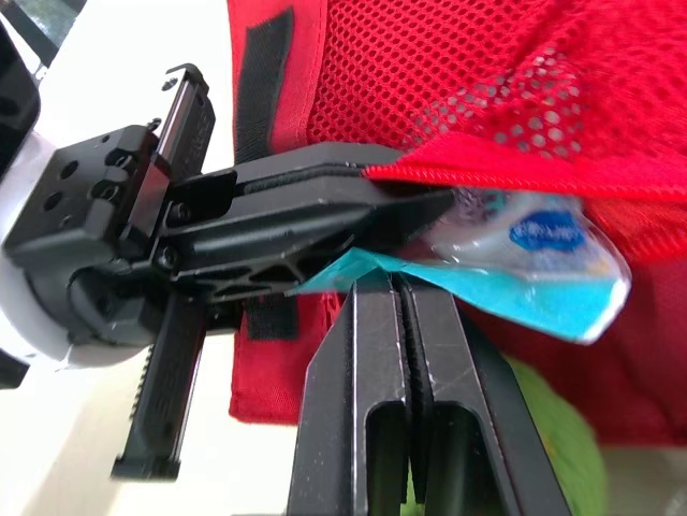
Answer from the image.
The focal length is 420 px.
The teal packet at 537,270 to the point at 38,239, how far in cm? A rough figure will do. My estimate is 11 cm.
the depth at the teal packet at 537,270 in cm? A rough figure will do. It's roughly 9 cm from the lens.
Camera-wise, the point at 205,110 or the point at 415,153, which is closer? The point at 415,153 is the nearer one.
Work out which of the point at 38,239 and the point at 286,424 is closer to the camera. That would be the point at 38,239.
